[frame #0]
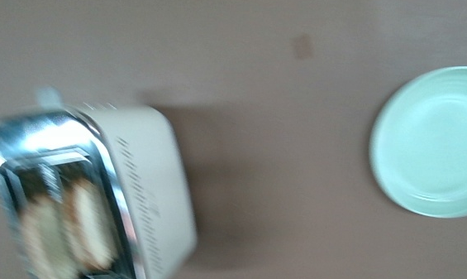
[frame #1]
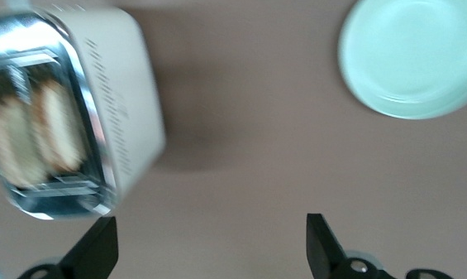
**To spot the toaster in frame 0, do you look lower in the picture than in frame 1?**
yes

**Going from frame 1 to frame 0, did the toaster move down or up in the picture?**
down

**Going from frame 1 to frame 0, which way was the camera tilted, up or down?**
up

